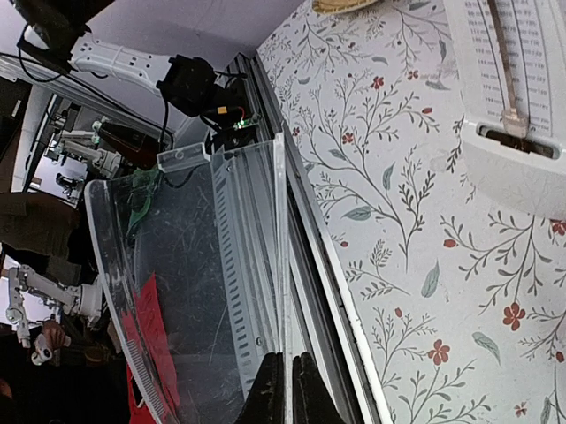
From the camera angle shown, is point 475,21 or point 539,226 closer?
point 475,21

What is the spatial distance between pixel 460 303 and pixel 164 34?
0.720 meters

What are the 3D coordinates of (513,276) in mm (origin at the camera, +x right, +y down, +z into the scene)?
(165, 47, 170)

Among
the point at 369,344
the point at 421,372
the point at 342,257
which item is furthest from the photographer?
the point at 342,257

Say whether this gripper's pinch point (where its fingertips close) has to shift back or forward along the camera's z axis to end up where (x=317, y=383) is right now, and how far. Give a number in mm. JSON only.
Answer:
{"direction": "back", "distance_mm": 22}

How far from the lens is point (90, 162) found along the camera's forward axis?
1.148 metres

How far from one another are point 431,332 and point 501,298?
0.061 m

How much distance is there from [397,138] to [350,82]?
117 millimetres

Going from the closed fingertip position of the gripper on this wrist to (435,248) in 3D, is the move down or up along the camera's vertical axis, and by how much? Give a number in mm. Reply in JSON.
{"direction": "up", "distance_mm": 21}

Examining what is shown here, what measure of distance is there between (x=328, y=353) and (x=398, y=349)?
0.072 m

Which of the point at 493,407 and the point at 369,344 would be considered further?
the point at 369,344

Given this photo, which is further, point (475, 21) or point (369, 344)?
point (369, 344)

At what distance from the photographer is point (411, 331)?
8.39 inches

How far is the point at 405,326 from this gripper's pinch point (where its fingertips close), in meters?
0.164

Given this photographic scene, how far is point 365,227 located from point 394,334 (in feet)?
0.337

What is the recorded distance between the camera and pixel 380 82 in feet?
1.030

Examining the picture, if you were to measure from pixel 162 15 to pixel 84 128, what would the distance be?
2.373 feet

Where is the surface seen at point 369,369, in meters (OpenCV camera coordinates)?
(0.073, 0.137, 0.227)

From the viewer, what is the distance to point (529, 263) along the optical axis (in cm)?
16.3

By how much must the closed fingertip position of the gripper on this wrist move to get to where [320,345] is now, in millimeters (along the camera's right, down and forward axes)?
(34, 79, 177)

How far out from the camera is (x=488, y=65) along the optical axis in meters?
0.117

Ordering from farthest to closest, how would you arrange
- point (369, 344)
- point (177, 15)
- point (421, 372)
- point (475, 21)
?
point (177, 15) → point (369, 344) → point (421, 372) → point (475, 21)

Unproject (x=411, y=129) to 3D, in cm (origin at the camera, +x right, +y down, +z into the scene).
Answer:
(12.4, -7.9, 27.0)

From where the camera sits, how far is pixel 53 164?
123.82 inches

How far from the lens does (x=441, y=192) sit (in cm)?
23.1

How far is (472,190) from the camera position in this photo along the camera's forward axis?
21.2cm

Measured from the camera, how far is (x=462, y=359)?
17.7 cm
